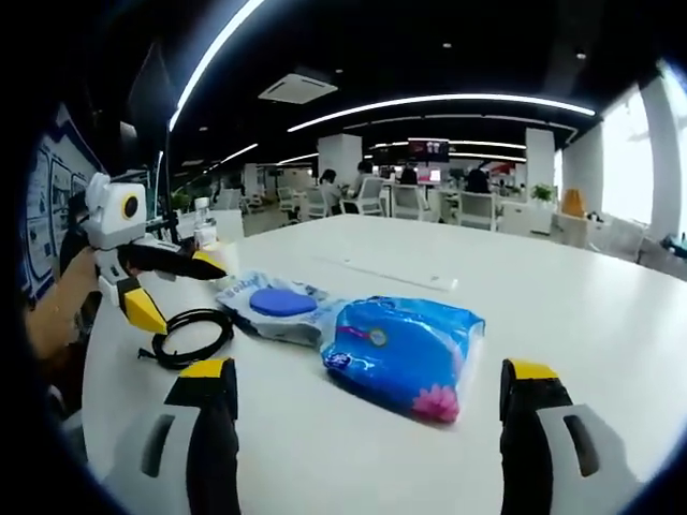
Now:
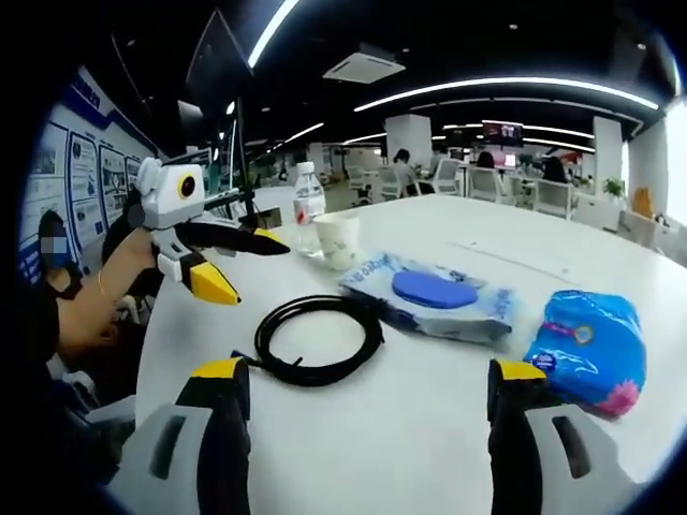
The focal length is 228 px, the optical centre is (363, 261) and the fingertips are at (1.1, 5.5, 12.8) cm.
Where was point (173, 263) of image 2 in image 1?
[111, 287]
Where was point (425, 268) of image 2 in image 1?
[284, 285]
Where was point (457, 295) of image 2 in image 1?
[295, 305]
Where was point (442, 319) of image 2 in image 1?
[270, 323]
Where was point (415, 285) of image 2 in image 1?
[265, 299]
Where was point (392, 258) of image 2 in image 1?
[260, 277]
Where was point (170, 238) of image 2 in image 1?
[111, 261]
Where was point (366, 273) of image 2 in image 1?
[237, 290]
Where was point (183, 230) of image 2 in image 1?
[124, 252]
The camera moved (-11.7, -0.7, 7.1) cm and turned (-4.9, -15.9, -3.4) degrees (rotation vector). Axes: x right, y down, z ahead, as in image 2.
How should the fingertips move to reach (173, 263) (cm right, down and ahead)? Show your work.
In image 1: (111, 287)
Lens distortion: too large to triangulate
Depth by eye ≈ 15.0 cm
Right of the camera ≈ -17.0 cm
Down from the camera ≈ 0.2 cm
From the fingertips = (right, down, depth) - fingertips = (-17.0, 0.2, 15.0) - (1.1, 5.5, 12.8) = (-18.1, -5.3, 2.2) cm
Between the fingers? no
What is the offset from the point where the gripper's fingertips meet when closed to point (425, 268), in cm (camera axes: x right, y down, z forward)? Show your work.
In image 1: (284, 285)
Lens distortion: too large to triangulate
Depth by eye ≈ 31.4 cm
Right of the camera ≈ 8.8 cm
Down from the camera ≈ 1.0 cm
From the fingertips = (right, down, depth) - fingertips = (8.8, 1.0, 31.4) - (1.1, 5.5, 12.8) = (7.7, -4.5, 18.6) cm
Between the fingers? no
